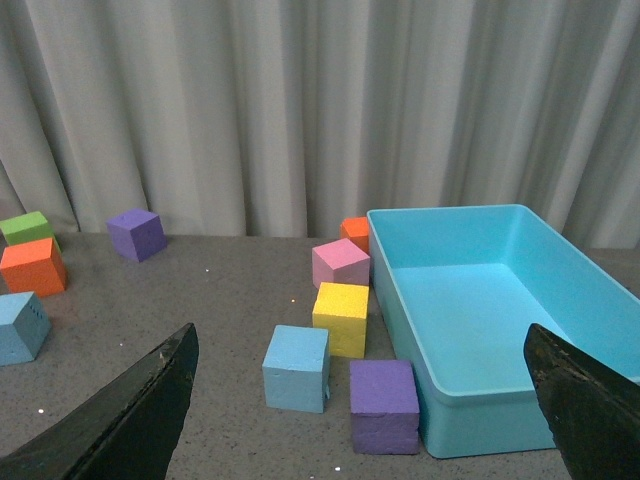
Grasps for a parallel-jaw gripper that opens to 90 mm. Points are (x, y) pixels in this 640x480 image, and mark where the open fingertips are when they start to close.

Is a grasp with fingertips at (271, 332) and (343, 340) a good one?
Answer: No

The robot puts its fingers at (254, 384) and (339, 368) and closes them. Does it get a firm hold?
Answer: Yes

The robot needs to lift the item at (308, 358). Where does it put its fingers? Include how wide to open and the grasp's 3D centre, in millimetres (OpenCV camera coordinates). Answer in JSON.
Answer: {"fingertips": [[260, 363], [338, 372]], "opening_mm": 84, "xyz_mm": [-23, 128, 415]}

